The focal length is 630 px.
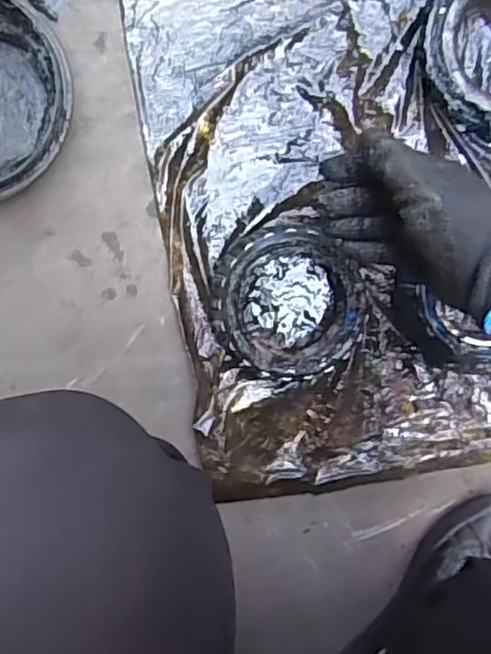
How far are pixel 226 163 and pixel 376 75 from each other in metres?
0.151

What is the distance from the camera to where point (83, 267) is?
0.557 m

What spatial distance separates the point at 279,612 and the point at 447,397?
26.5 centimetres

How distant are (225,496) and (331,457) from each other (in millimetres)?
106

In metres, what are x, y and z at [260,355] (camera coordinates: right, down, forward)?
(0.012, 0.025, 0.538)

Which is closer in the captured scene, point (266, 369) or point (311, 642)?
point (266, 369)

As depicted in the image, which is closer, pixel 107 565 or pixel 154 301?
pixel 107 565

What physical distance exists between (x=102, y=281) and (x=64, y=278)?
0.109 ft

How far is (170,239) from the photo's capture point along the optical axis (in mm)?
552

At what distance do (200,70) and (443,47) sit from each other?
20.2cm

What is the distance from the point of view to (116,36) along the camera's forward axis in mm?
538

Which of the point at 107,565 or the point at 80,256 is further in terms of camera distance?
the point at 80,256

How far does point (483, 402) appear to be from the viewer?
605 millimetres

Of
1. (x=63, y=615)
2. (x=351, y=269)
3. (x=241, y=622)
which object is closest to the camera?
(x=63, y=615)

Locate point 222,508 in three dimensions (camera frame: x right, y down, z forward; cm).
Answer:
(-2.2, 17.2, 58.7)

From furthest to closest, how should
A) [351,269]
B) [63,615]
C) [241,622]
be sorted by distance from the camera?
[241,622]
[351,269]
[63,615]

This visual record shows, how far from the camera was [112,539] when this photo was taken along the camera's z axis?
0.226 metres

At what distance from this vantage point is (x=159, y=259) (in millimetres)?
562

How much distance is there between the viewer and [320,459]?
588mm

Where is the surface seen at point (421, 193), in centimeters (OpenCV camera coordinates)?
(10.3, -7.8, 37.9)

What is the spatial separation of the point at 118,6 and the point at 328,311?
1.057 feet

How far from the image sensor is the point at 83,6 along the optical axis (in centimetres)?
53.3

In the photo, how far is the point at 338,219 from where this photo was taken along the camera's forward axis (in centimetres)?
47.3
